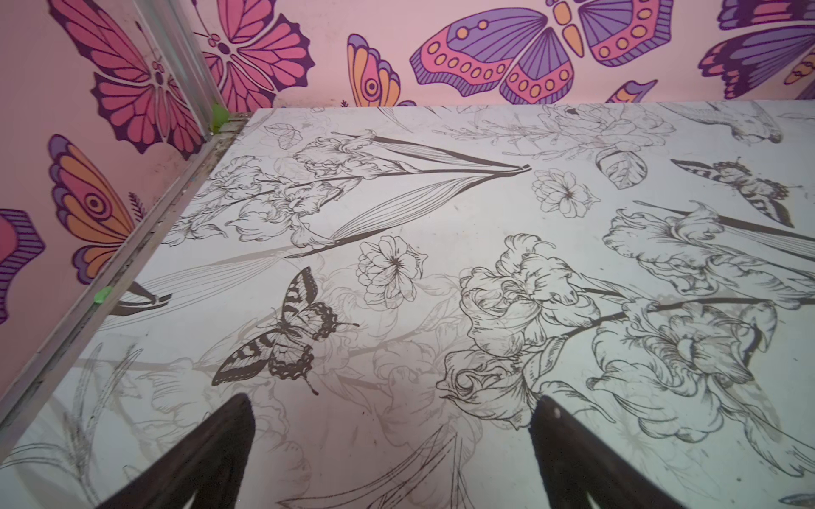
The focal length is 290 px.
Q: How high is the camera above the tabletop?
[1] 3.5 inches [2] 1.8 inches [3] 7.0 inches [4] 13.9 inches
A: [3]
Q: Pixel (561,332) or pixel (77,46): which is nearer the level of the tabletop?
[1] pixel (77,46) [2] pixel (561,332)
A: [2]
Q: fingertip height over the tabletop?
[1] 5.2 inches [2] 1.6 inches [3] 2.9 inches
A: [3]
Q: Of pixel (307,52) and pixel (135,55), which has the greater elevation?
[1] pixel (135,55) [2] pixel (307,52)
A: [1]
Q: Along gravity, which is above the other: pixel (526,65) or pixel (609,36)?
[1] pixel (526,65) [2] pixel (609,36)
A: [2]
